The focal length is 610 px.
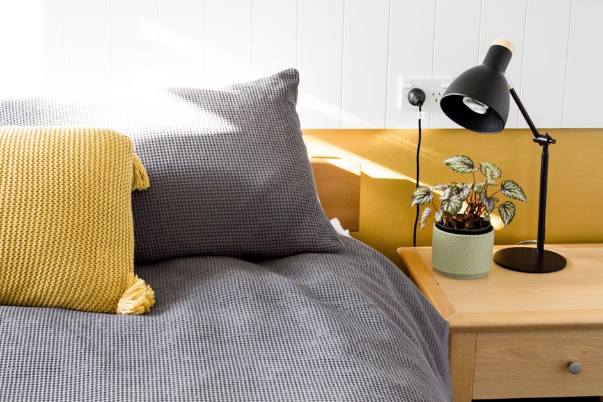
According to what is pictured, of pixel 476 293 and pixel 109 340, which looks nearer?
pixel 109 340

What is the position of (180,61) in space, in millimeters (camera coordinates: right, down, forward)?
(-302, -349, 1524)

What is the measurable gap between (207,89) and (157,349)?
56cm

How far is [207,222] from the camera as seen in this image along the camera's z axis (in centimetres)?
111

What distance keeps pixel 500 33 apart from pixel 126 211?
42.1 inches

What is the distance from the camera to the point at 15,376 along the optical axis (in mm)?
747

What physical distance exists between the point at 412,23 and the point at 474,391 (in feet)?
2.91

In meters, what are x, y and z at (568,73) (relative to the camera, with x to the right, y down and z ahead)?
(0.69, -0.33, 1.60)

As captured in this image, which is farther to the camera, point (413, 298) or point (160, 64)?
point (160, 64)

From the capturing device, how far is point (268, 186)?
113 cm

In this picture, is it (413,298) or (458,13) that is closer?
(413,298)

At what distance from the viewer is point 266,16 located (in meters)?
1.52

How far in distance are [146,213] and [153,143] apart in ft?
0.42

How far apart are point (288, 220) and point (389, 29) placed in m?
0.67

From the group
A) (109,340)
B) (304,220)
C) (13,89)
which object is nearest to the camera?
(109,340)

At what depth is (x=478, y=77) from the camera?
1.23 metres

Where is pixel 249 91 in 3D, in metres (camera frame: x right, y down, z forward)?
(-0.10, -0.21, 1.20)

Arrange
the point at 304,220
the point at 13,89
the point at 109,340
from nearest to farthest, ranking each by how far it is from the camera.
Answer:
the point at 109,340 < the point at 304,220 < the point at 13,89

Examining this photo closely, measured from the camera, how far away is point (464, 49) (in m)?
1.57

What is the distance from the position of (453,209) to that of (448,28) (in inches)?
19.5

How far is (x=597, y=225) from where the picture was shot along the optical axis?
5.66 feet

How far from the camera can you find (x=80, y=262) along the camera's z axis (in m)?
0.93

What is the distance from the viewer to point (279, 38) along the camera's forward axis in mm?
1529
